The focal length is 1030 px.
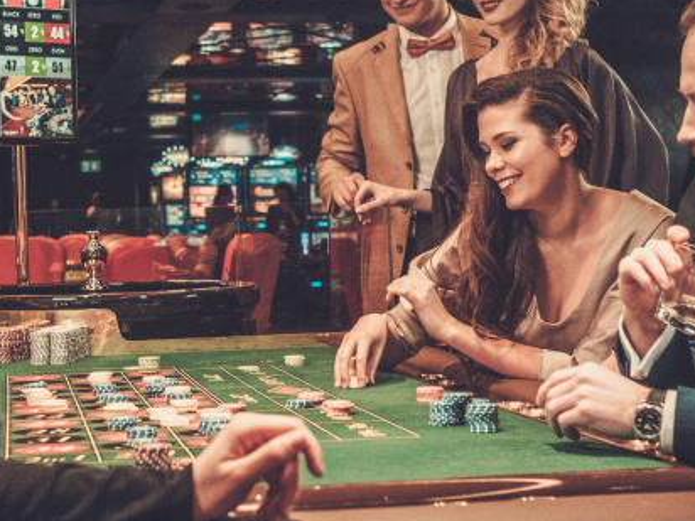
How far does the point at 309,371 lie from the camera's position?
8.70 feet

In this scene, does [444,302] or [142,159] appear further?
[142,159]

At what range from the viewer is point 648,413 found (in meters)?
1.55

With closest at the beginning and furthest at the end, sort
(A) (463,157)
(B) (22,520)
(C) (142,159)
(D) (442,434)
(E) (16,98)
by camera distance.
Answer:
1. (B) (22,520)
2. (D) (442,434)
3. (A) (463,157)
4. (E) (16,98)
5. (C) (142,159)

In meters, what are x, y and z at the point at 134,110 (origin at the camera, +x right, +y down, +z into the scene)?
(-3.82, -2.69, 18.23)

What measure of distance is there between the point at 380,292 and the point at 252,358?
3.19ft

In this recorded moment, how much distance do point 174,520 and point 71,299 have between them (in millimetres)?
2934

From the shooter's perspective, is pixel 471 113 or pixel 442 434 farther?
pixel 471 113

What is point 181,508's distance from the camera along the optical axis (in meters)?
1.21

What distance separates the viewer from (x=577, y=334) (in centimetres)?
250

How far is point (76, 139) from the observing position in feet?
16.2

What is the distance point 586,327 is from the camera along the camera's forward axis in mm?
2483

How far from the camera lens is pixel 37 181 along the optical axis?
885 inches

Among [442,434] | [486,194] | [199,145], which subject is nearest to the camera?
[442,434]

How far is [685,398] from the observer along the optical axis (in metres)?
1.51

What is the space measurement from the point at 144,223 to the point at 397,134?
46.3 feet

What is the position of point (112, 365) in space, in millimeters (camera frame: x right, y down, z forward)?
(-643, 286, 2781)

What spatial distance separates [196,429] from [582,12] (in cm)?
222

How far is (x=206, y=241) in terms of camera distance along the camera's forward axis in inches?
451

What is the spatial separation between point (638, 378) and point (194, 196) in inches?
841

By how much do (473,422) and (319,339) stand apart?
4.83 ft

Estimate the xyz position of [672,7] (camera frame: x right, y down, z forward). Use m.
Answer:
(2.82, -2.21, 9.18)

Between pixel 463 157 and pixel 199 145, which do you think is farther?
pixel 199 145
